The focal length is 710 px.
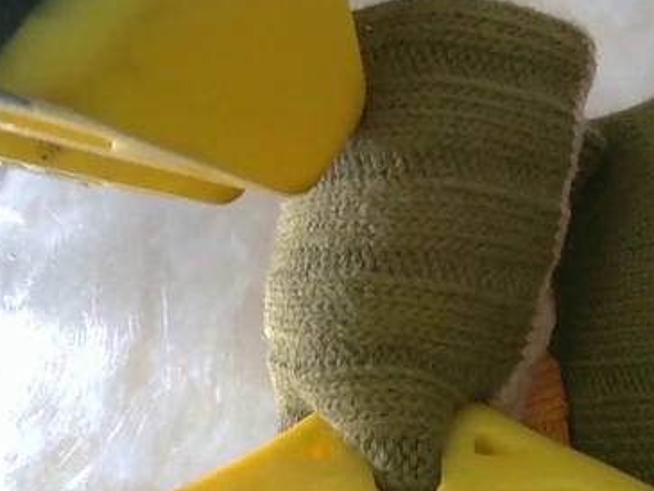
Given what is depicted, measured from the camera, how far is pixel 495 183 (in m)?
0.084

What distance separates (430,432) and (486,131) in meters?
0.035

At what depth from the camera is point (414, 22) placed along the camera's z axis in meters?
0.082

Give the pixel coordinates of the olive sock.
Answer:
[425, 253]

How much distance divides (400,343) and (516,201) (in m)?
0.022

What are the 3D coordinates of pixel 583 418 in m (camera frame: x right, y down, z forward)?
(0.039, 0.026, 0.106)

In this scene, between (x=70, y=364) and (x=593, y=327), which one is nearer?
(x=593, y=327)

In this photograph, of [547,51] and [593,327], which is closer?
[547,51]

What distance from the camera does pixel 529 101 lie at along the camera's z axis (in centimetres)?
8.4

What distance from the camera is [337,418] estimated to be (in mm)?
83

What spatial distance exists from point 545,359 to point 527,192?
0.036 m

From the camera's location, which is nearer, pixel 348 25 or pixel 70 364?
pixel 348 25

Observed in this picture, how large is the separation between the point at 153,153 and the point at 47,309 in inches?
6.24

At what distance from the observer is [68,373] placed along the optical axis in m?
0.190

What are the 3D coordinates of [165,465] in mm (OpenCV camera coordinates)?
(-34, 46, 158)

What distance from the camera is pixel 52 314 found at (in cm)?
20.4

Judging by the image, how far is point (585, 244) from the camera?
11.3 centimetres

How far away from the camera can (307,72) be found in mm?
68
